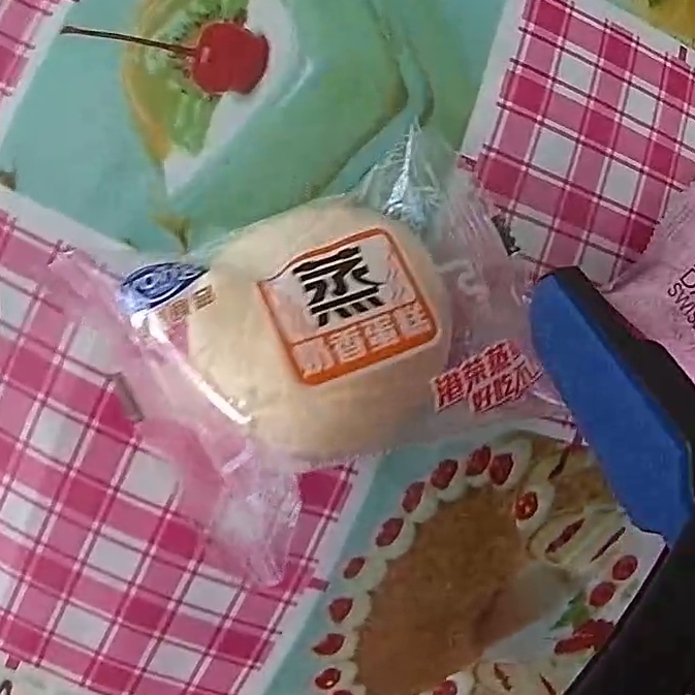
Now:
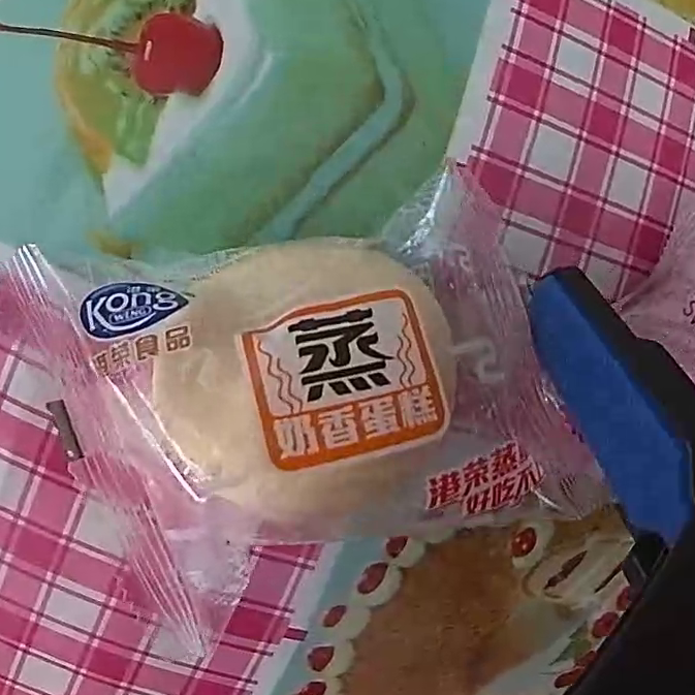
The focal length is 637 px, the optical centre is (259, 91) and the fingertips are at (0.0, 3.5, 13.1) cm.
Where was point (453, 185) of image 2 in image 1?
[465, 179]
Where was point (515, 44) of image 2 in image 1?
[522, 58]
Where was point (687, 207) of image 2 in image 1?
[674, 203]
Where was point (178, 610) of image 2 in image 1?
[211, 558]
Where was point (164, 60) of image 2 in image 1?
[219, 63]
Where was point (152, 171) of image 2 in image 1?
[206, 159]
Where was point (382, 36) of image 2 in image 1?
[407, 49]
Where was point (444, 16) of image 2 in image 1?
[460, 32]
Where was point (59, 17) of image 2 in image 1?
[126, 23]
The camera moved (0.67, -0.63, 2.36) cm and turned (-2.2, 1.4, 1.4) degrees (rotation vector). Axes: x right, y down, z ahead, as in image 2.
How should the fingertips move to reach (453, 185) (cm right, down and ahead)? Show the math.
In image 1: (465, 179)
Lens distortion: small
Without the rotation = (465, 179) rotated by (2.2, -1.4, -1.4) degrees = (449, 149)
Parallax in y = 149 - 185 = -36 px
Pixels from centre = 149 - 91 = 58 px
Depth = (focal length · move down - pixels from centre · move ahead) / parallax = (637 · (-0.63) - 58 · 2.36) / (-36) = (-401.31 - 136.88) / (-36) = -538.19 / (-36) = 14.9 cm
Right of the camera ≈ 4.7 cm
Down from the camera ≈ 2.3 cm
Offset = (right, down, depth) - fingertips = (4.7, 2.3, 14.9) - (0.0, 3.5, 13.1) = (4.7, -1.2, 1.8) cm
Between the fingers? no
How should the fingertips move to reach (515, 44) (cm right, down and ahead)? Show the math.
In image 1: (522, 58)
Lens distortion: noticeable, but triangulation still works here
Without the rotation = (522, 58) rotated by (2.2, -1.4, -1.4) degrees = (504, 28)
Parallax in y = 28 - 44 = -16 px
Pixels from centre = 28 - 91 = -63 px
Depth = (focal length · move down - pixels from centre · move ahead) / parallax = (637 · (-0.63) - (-63) · 2.36) / (-16) = (-401.31 - (-148.68)) / (-16) = -252.63 / (-16) = 15.8 cm
Right of the camera ≈ 6.8 cm
Down from the camera ≈ -1.2 cm
Offset = (right, down, depth) - fingertips = (6.8, -1.2, 15.8) - (0.0, 3.5, 13.1) = (6.8, -4.7, 2.7) cm
Between the fingers? no
